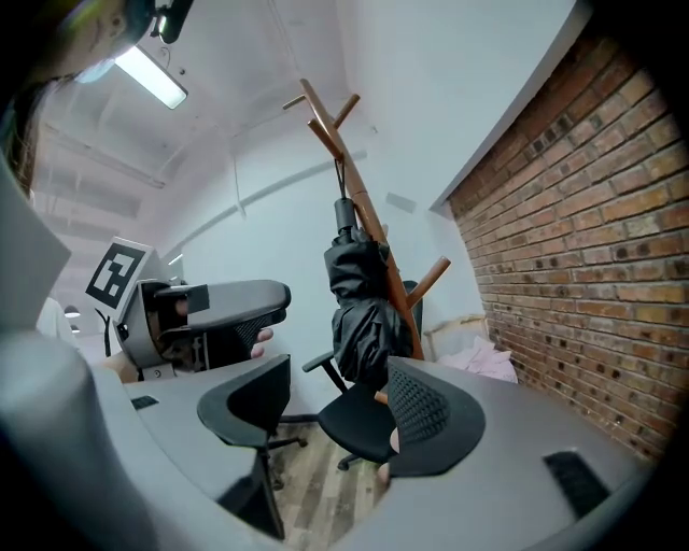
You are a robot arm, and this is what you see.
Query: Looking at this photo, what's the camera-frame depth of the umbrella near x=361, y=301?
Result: 7.4 in.
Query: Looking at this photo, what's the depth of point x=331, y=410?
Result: 27.5 in.
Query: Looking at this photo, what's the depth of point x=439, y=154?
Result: 26.1 in.
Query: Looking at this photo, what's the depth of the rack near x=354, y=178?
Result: 10.2 in.
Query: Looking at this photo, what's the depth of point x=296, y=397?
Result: 43.5 in.
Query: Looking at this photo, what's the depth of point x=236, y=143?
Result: 53.4 in.
